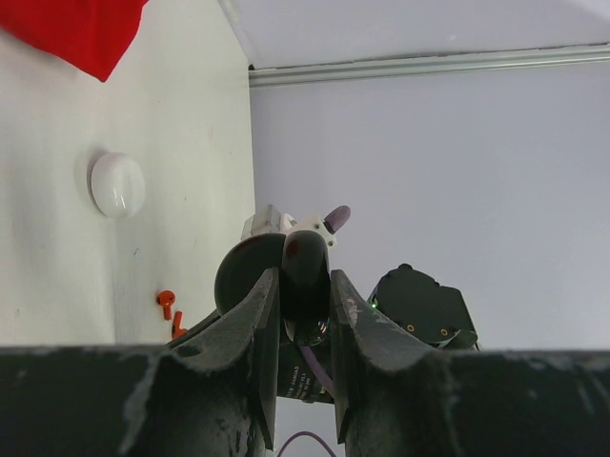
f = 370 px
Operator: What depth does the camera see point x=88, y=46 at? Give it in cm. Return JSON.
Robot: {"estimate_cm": 22.2}
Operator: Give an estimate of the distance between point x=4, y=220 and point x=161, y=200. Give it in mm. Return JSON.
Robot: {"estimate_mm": 180}
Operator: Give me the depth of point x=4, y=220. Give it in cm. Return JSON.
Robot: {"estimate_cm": 18.7}
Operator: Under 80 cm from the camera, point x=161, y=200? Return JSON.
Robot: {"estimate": true}
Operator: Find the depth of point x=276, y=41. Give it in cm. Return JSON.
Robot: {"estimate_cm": 74.7}
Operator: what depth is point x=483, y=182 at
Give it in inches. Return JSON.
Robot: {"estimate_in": 33.6}
